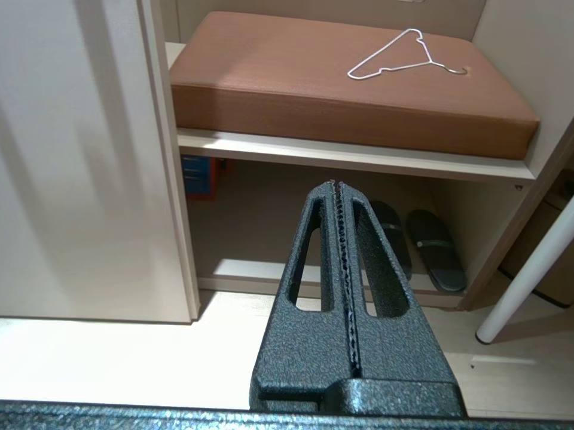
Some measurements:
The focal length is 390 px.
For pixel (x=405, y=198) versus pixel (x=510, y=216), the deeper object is pixel (x=405, y=198).
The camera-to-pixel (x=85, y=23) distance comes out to 46.7cm.
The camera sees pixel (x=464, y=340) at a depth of 89.2cm.
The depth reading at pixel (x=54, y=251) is 72.4cm.
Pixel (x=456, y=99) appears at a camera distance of 68.6cm.
